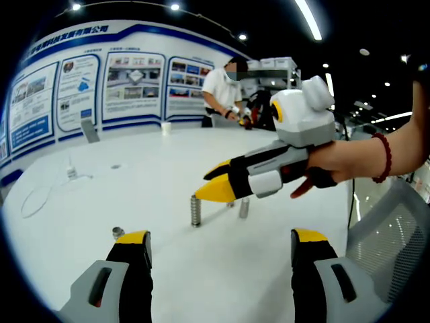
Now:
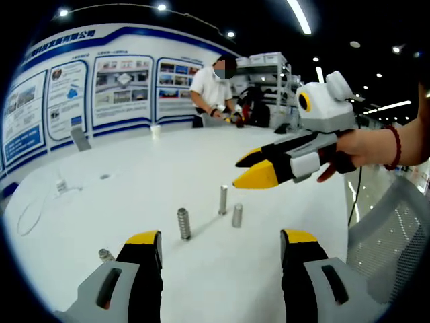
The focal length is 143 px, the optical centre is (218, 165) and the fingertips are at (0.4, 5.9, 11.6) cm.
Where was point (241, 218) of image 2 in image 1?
[248, 211]
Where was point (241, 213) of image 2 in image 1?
[248, 206]
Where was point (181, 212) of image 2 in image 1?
[193, 198]
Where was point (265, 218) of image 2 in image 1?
[270, 212]
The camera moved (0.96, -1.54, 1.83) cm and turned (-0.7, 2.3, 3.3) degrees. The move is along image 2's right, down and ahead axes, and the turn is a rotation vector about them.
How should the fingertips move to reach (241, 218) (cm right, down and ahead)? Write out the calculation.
Match in image 1: (248, 211)
Lens distortion: too large to triangulate
Depth ≈ 24.6 cm
Right of the camera ≈ 4.2 cm
Down from the camera ≈ 9.8 cm
From the fingertips = (right, down, depth) − fingertips = (4.2, 9.8, 24.6) − (0.4, 5.9, 11.6) = (3.8, 3.9, 13.0) cm
Is that point where the fingertips would close? no
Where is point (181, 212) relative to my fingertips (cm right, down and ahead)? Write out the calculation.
Match in image 1: (193, 198)
Lens distortion: too large to triangulate
Depth ≈ 17.6 cm
Right of the camera ≈ -4.9 cm
Down from the camera ≈ 6.2 cm
From the fingertips = (right, down, depth) − fingertips = (-4.9, 6.2, 17.6) − (0.4, 5.9, 11.6) = (-5.3, 0.3, 6.0) cm
Is that point where the fingertips would close? no
